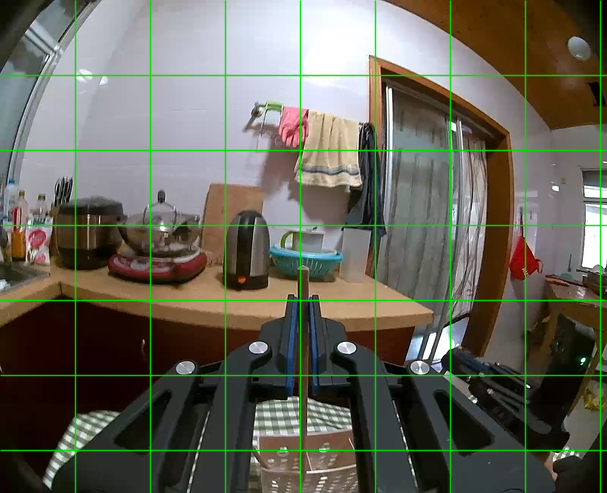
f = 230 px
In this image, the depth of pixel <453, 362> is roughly 6.8 inches.
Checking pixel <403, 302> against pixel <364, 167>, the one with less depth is pixel <403, 302>.
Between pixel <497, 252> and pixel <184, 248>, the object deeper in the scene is pixel <497, 252>.
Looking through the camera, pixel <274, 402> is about 18.2 inches away.
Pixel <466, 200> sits 62.4 inches from the camera.
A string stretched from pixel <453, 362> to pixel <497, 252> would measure 81.5 inches.
